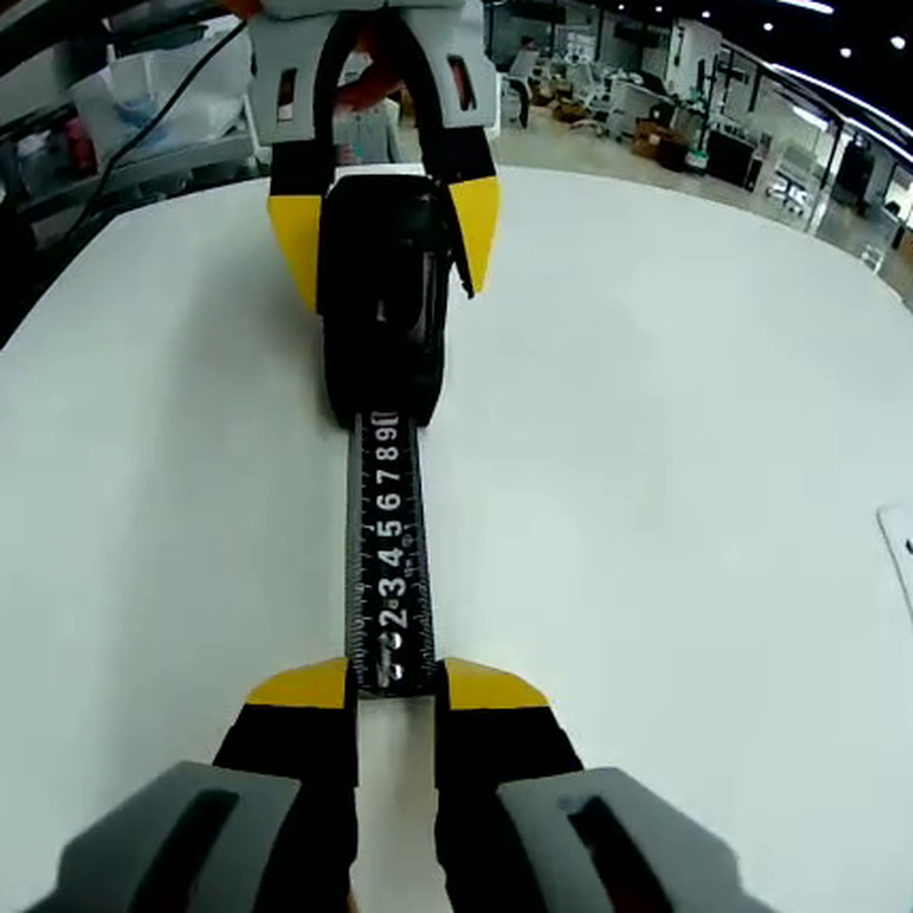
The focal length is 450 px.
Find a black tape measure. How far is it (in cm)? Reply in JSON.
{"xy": [392, 658], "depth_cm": 11.2}
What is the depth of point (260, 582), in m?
0.143
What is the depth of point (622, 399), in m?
0.193
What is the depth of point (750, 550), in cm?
14.3
